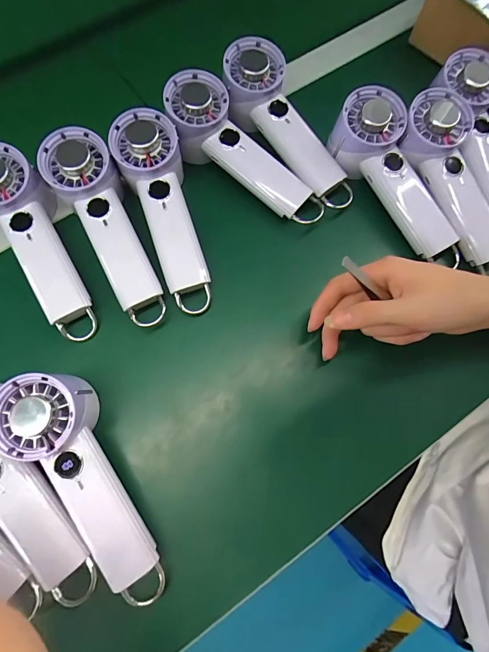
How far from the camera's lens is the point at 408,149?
0.359 m

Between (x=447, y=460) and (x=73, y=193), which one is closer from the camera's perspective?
(x=73, y=193)

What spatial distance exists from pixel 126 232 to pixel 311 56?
0.370m

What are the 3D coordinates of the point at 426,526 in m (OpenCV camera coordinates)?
(0.191, 0.211, 0.373)

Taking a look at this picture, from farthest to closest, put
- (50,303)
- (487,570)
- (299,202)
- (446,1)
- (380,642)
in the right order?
(380,642), (446,1), (299,202), (50,303), (487,570)

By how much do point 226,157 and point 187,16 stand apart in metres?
0.331

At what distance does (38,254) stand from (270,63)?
299 millimetres

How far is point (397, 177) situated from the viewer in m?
0.359

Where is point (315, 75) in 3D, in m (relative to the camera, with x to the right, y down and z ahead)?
(0.105, -0.371, 0.525)

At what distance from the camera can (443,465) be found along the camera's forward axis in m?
0.393

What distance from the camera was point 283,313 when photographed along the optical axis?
37.7 centimetres

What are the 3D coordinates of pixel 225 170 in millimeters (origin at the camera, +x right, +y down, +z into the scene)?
(-20, -164, 375)

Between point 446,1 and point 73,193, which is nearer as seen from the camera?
point 73,193

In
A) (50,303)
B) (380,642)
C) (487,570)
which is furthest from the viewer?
(380,642)

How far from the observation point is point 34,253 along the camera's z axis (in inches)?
12.99

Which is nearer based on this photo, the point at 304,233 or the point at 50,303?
the point at 50,303

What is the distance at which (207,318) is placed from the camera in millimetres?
370

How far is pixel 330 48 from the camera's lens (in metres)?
0.479

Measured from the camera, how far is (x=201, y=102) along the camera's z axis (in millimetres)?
356

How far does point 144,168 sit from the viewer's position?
328 mm

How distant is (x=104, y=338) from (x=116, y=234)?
99 mm

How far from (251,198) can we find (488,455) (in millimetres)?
374

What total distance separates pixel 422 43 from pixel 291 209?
1.311 feet
